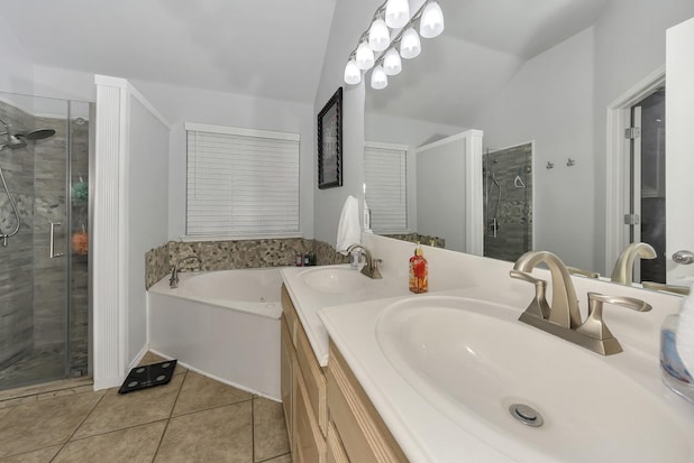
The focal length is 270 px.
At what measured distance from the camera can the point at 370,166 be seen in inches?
60.5

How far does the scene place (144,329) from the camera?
2.04 meters

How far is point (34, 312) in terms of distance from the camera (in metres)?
1.77

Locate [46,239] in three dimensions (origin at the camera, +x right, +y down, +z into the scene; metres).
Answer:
(-1.95, 0.05, 1.76)

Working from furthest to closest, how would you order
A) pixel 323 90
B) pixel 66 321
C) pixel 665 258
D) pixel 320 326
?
pixel 323 90
pixel 66 321
pixel 320 326
pixel 665 258

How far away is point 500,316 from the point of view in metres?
0.66

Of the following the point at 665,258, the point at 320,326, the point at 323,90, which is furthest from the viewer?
the point at 323,90

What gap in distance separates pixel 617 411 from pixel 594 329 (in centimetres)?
15

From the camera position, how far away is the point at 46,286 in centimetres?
178

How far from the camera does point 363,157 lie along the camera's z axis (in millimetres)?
1603

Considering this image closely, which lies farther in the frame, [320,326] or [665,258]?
[320,326]

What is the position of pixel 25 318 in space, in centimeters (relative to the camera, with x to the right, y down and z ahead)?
(-208, 56, 175)

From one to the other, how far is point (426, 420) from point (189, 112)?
2976 millimetres

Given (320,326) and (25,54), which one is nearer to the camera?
(320,326)

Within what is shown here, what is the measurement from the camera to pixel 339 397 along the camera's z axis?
58 cm

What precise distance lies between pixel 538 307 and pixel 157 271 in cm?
257

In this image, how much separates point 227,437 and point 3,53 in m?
2.88

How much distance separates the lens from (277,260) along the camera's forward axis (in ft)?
9.13

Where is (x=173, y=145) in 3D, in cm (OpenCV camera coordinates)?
(-159, -80, 247)

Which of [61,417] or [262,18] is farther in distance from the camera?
[262,18]

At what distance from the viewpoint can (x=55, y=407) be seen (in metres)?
1.51

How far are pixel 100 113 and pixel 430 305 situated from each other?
2.11 meters

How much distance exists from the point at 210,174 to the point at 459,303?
100 inches
